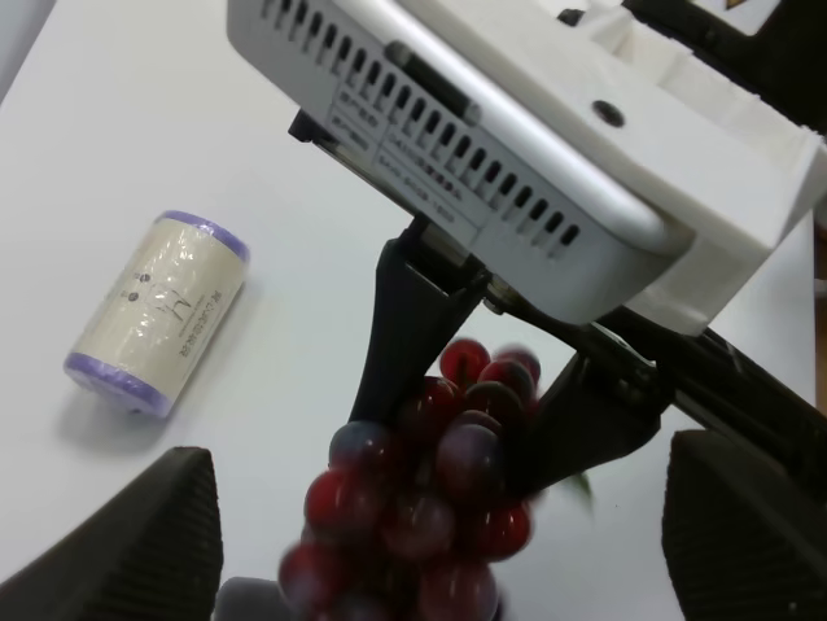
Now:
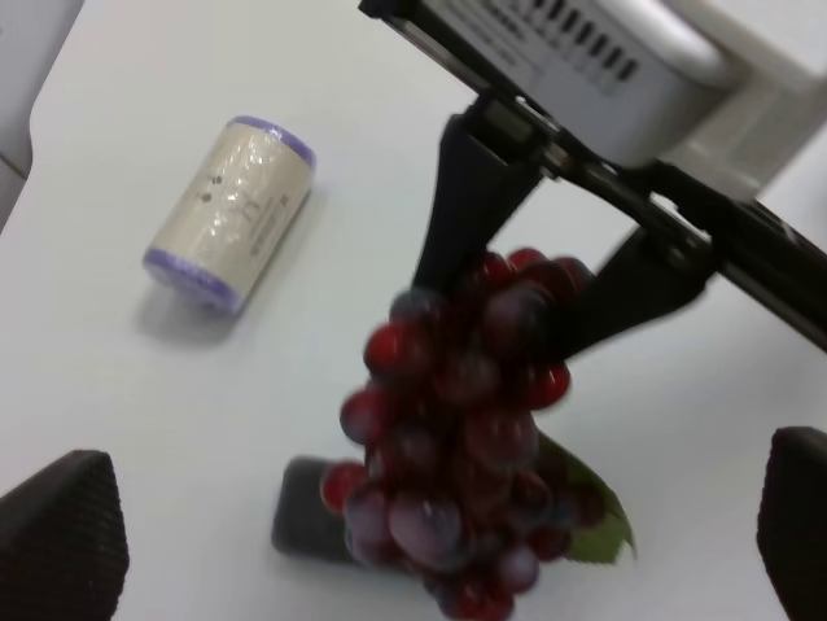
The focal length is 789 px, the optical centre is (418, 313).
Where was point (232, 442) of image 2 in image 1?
hidden
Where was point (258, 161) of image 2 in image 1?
[189, 257]
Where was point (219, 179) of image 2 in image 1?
[147, 277]
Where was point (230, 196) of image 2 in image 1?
[158, 294]
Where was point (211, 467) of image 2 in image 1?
hidden
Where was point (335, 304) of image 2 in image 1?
[271, 402]
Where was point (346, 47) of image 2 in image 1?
[280, 138]
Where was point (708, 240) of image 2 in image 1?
[654, 366]
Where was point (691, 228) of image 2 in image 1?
[638, 356]
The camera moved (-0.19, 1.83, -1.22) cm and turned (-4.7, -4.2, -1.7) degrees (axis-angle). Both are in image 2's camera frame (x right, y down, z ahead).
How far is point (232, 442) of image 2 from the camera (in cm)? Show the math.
Same point in image 1: hidden, so can't triangulate
Depth by eye ≈ 48.1 cm
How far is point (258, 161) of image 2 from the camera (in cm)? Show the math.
Same point in image 1: (189, 257)
Lens distortion: small
Corrected for the turn = (189, 257) rotated by (4.7, 4.2, 1.7) degrees = (251, 187)
Parallax in y = 187 − 161 = 26 px
Pixels from centre = 187 − 313 = -126 px
Depth = (focal length × move down − pixels from centre × move ahead) / parallax = (789 × 1.83 − (-126) × (-1.22)) / 26 = (1443.87 − 153.72) / 26 = 1290.15 / 26 = 49.6 cm
